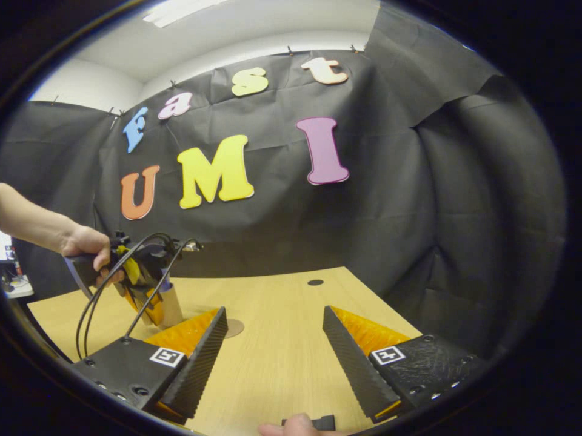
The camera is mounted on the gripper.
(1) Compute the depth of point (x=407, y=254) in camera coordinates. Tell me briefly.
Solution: Looks like 64.9 cm.
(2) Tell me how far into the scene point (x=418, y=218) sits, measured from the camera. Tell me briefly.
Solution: Approximately 62.9 cm.
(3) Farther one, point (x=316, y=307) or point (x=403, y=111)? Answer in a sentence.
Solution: Point (x=403, y=111) is further.
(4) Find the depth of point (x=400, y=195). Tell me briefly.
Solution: 65.0 cm.
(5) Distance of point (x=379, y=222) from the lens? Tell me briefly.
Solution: Estimated at 68.2 cm.
